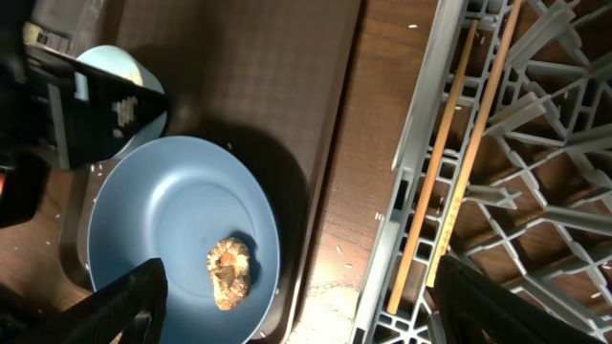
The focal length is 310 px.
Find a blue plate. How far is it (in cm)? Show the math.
Location: (182, 197)
Edge pixels: (88, 240), (277, 240)
Size in pixels = 277 − 88 = 189 px
Physical size ≈ 18.5 cm
Distance from the camera = focal length × physical size / size in pixels = 310 × 18.5 / 189 = 30.3 cm
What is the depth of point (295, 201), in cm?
29.4
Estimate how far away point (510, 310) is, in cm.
6.0
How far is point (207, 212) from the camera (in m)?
0.32
